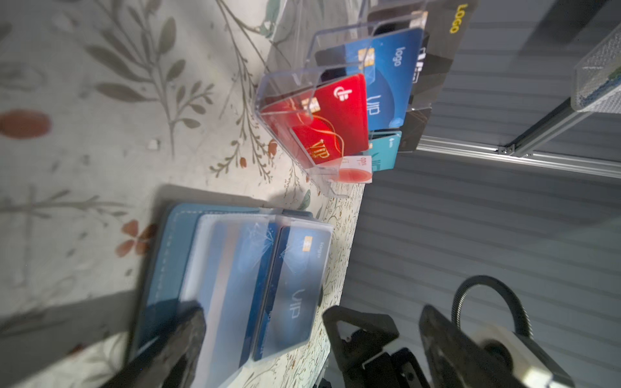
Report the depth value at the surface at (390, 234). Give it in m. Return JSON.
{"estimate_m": 0.77}

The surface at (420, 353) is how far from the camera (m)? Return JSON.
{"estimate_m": 0.67}

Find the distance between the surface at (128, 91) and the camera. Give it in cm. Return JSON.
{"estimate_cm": 6}

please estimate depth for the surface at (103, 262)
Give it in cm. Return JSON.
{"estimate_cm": 7}

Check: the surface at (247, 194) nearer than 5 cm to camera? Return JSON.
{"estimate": false}

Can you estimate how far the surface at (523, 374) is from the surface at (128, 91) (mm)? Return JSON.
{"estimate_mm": 228}

